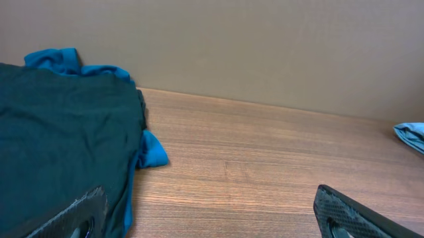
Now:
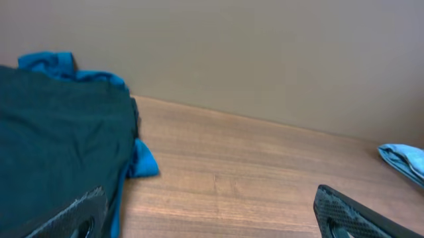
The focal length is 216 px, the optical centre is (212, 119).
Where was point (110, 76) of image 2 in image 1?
[115, 69]
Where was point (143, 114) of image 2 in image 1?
[150, 105]
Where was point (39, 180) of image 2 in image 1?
[51, 174]
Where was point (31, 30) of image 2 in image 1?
[34, 28]
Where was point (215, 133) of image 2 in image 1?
[223, 121]
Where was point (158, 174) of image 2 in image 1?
[168, 164]
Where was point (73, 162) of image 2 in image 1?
[83, 155]
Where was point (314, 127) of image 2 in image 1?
[325, 109]
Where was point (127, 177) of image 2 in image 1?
[137, 168]
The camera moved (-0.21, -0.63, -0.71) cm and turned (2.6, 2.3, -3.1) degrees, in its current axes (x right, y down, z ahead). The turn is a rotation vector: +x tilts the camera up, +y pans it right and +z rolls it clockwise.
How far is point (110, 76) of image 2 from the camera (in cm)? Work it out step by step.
In image 1: (115, 69)
Lens distortion: small
Without the rotation = (115, 69) rotated by (-2.6, -2.3, 3.1) degrees = (108, 73)
Parallax in y = 73 - 76 = -3 px, too small to triangulate
Depth by eye ~ 56.5 cm
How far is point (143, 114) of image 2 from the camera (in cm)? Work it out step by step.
In image 1: (150, 105)
Lens distortion: small
Without the rotation = (150, 105) rotated by (-2.6, -2.3, 3.1) degrees = (141, 111)
Parallax in y = 111 - 114 = -3 px, too small to triangulate
Depth by eye ~ 52.8 cm
